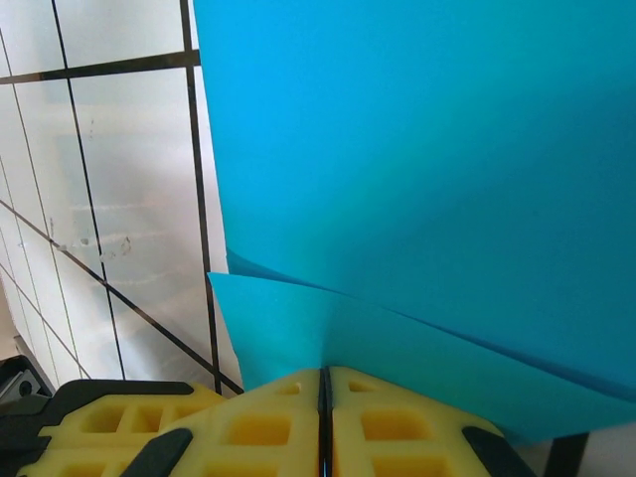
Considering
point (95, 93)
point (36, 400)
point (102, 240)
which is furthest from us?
point (102, 240)

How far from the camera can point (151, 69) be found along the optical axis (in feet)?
0.384

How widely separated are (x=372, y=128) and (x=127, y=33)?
0.099 meters

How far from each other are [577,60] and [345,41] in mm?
35

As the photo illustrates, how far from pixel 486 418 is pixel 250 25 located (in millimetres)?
87

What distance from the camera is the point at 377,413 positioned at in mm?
69

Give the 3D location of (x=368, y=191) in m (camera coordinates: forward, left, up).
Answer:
(0.073, -0.009, 0.010)

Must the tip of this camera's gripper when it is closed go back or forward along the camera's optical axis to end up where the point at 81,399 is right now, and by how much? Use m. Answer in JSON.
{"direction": "forward", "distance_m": 0.023}

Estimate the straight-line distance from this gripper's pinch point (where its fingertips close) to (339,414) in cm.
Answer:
2.7

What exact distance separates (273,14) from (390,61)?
0.093 feet

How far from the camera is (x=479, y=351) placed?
6.4 cm

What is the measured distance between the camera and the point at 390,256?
7.3cm

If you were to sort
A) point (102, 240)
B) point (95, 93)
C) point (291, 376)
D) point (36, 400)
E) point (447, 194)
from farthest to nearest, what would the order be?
point (102, 240) > point (95, 93) > point (36, 400) > point (291, 376) > point (447, 194)

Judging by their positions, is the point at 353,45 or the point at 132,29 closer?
the point at 353,45

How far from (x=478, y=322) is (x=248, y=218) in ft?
0.195

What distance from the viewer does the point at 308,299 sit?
0.091 meters

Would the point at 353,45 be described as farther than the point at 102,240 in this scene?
No

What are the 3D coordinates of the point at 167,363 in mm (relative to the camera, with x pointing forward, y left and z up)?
(168, 64, -52)

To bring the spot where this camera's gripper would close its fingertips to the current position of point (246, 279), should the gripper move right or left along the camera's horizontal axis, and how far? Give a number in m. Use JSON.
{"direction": "left", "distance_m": 0.021}

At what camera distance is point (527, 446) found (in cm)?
6.3

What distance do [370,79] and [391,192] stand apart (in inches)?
0.76

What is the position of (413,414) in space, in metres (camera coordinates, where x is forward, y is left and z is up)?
(0.068, -0.017, -0.030)

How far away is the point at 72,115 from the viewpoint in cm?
17.5

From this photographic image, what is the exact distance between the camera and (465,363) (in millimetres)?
67

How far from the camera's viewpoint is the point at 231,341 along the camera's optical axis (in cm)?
12.2

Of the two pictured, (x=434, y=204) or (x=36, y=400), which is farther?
(x=36, y=400)

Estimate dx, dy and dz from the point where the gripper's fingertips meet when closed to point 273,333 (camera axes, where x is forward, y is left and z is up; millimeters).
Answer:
(12, 14, 10)
